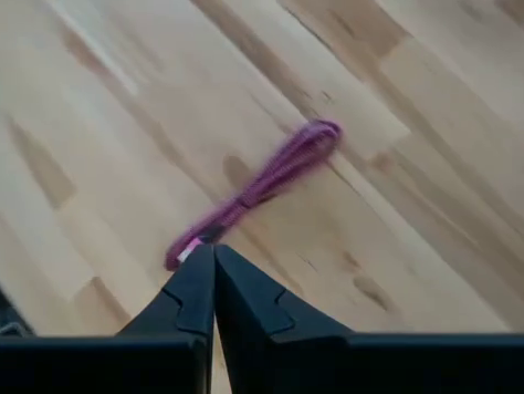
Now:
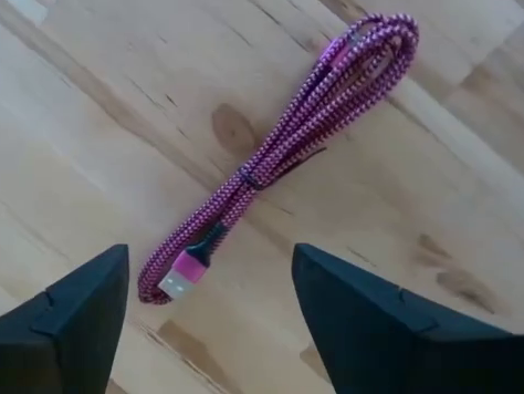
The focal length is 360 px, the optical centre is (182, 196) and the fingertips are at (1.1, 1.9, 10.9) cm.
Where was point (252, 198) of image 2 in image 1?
[242, 212]
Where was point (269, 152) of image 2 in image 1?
[254, 186]
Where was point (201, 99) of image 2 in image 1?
[219, 151]
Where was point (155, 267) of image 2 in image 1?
[177, 245]
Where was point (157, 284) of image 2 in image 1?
[177, 257]
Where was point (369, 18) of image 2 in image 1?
[318, 119]
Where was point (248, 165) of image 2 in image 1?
[241, 192]
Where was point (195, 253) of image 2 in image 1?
[204, 241]
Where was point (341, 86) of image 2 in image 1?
[298, 155]
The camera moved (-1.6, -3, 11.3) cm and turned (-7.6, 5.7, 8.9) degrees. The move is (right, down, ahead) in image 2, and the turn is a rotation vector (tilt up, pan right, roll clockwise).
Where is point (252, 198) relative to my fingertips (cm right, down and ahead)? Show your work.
Same point in image 1: (242, 212)
Lens distortion: small
With the camera's turn undone = (242, 212) rotated by (7.6, -5.7, -8.9) degrees = (204, 158)
Disparity in x = 204 - 252 = -48 px
Pixels from centre = 204 - 182 = 22 px
Depth = (focal length * move right - pixels from centre * move ahead) / disparity = (360 * (-1.6) - 22 * 11.3) / (-48) = (-576 - 248.6) / (-48) = -824.6 / (-48) = 17.2 cm
Right of the camera = (x - centre x) * depth / focal length = (252 - 182) * 17.2 / 360 = 3.3 cm
Down from the camera = (y - centre y) * depth / focal length = (198 - 196) * 17.2 / 360 = 0.1 cm
From the fingertips = (right, down, depth) - fingertips = (3.3, 0.1, 17.2) - (1.1, 1.9, 10.9) = (2.2, -1.8, 6.3) cm
Between the fingers? no
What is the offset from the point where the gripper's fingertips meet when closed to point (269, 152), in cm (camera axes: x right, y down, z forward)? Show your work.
Same point in image 1: (254, 186)
Lens distortion: small
With the camera's turn undone = (254, 186) rotated by (7.6, -5.7, -8.9) degrees = (212, 130)
Disparity in x = 212 - 269 = -57 px
Pixels from centre = 212 - 182 = 30 px
Depth = (focal length * move right - pixels from centre * move ahead) / disparity = (360 * (-1.6) - 30 * 11.3) / (-57) = (-576 - 339) / (-57) = -915 / (-57) = 16.1 cm
Right of the camera = (x - centre x) * depth / focal length = (269 - 182) * 16.1 / 360 = 3.9 cm
Down from the camera = (y - centre y) * depth / focal length = (152 - 196) * 16.1 / 360 = -2.0 cm
From the fingertips = (right, down, depth) - fingertips = (3.9, -2.0, 16.1) - (1.1, 1.9, 10.9) = (2.8, -3.9, 5.2) cm
Between the fingers? no
